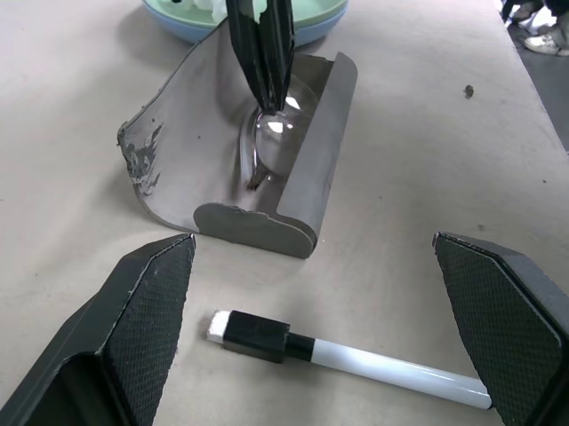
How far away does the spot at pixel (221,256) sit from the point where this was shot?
0.155m.
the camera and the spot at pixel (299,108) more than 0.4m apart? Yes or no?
No.
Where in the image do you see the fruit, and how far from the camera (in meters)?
No fruit visible.
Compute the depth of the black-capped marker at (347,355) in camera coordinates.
0.123m.
